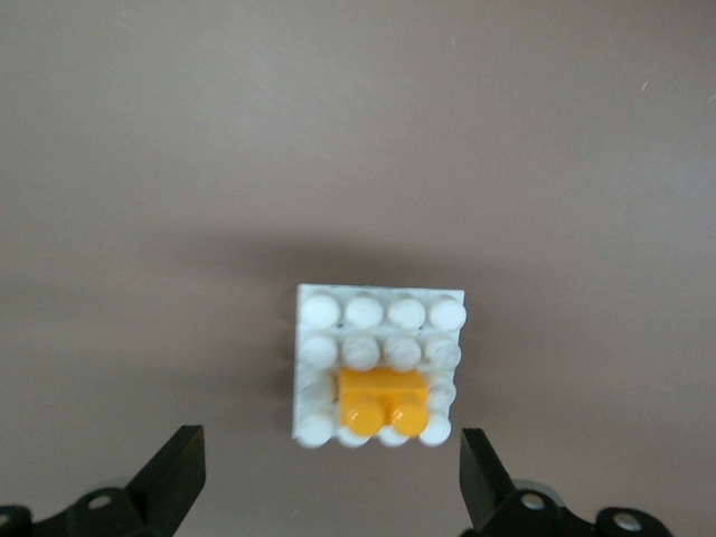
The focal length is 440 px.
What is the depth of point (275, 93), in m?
0.293
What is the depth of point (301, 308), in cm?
31.5
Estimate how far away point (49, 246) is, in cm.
29.7
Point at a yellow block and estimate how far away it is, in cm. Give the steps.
Position in the image: (382, 396)
Opposite edges: (339, 402), (425, 402)
Size in the image = 425 - 339 = 86 px
Real size ≈ 6.1 cm
Depth = focal length × real size / size in the image = 440 × 6.1 / 86 = 31.2 cm
